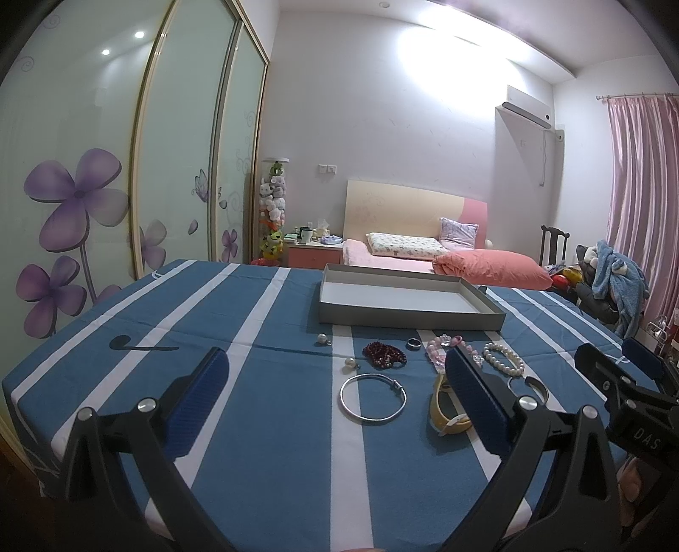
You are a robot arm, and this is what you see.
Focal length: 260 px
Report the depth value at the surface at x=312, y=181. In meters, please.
2.30
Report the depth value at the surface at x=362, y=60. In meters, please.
1.92
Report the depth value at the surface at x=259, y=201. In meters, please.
2.28
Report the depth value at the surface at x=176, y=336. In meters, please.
0.30
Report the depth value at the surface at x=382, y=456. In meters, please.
0.18
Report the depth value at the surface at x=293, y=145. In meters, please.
2.19
